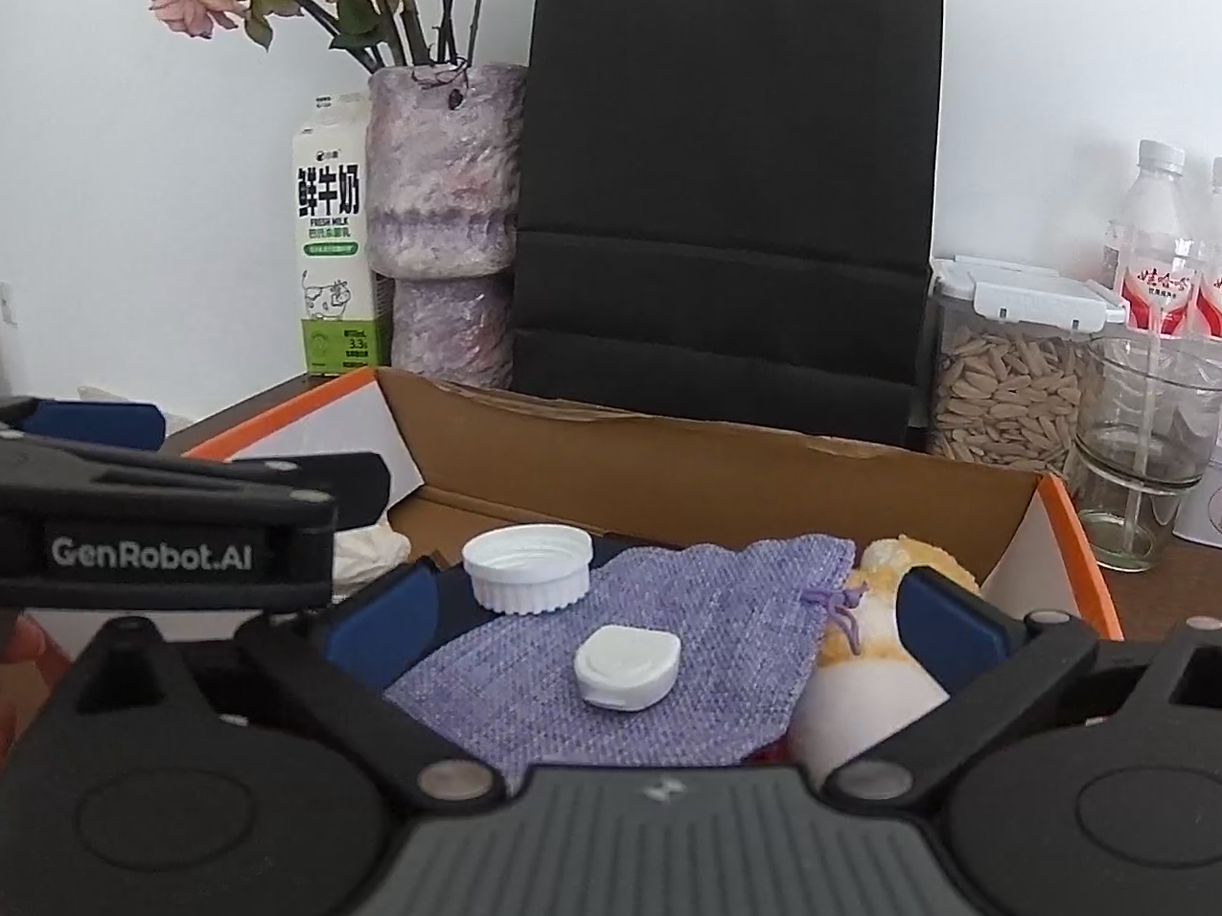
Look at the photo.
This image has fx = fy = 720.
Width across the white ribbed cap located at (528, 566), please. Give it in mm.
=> approximately 38 millimeters
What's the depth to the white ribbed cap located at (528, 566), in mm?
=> approximately 209 millimeters
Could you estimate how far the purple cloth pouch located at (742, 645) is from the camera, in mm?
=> approximately 182 millimeters
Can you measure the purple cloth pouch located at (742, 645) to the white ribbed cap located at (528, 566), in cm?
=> approximately 6.9 centimeters
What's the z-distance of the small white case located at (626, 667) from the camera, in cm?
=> approximately 17.7 centimeters
